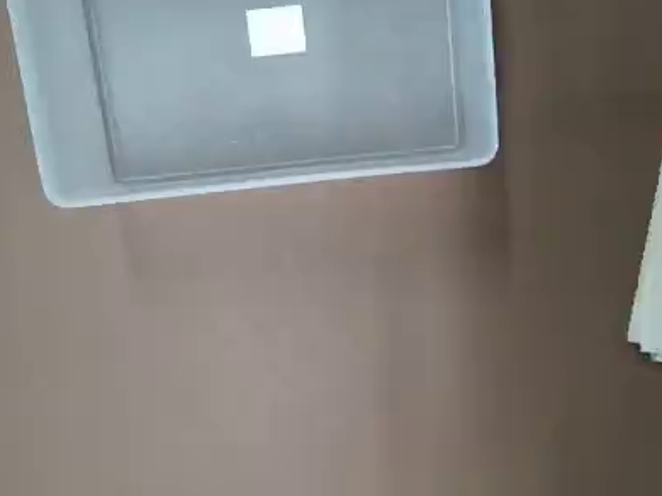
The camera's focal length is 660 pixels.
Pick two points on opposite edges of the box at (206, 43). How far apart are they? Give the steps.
Real size ≈ 33.1 cm
Edge pixels: (19, 53), (491, 28)
Size in pixels = √((491 - 19)² + (53 - 28)²) = 473 px
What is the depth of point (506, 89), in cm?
54.5
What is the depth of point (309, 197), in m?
0.56
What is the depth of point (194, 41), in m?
0.54
